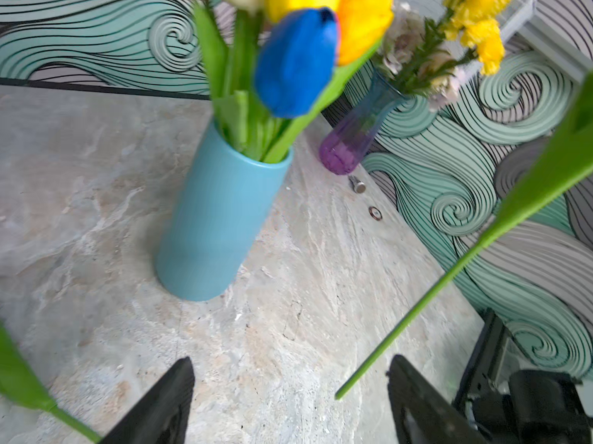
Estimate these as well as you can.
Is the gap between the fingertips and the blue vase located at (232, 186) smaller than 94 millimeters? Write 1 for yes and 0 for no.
0
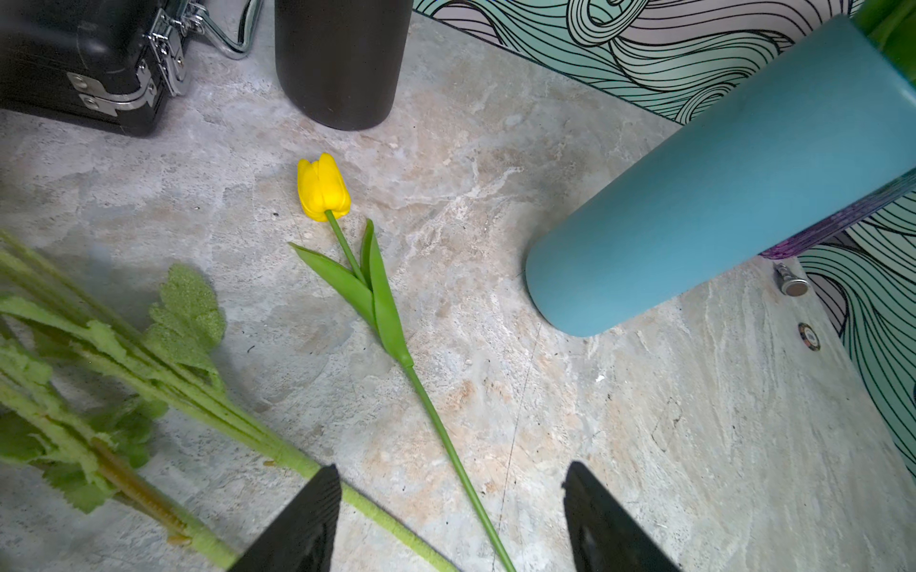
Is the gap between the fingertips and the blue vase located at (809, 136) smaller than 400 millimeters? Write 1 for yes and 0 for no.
1
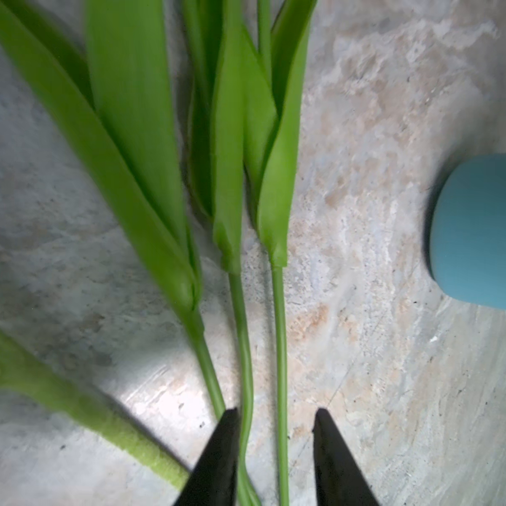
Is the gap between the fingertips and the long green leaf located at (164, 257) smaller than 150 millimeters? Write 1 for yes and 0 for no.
1
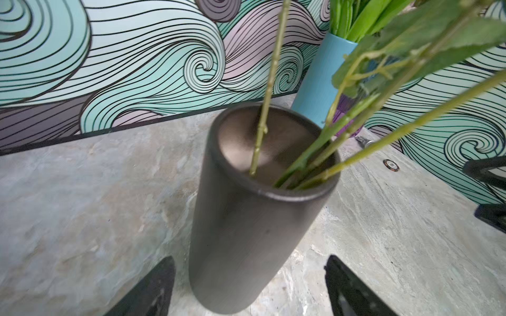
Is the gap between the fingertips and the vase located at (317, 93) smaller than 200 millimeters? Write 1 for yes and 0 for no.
0
